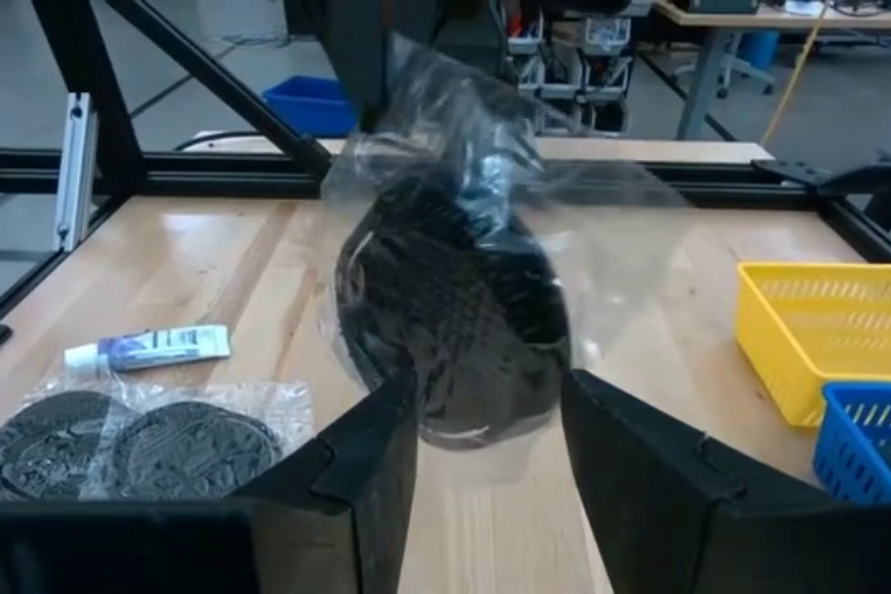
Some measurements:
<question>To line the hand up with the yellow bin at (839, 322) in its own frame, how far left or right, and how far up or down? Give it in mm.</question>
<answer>right 283mm, then down 95mm</answer>
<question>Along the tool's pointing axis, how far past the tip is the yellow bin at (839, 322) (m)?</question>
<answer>0.260m</answer>
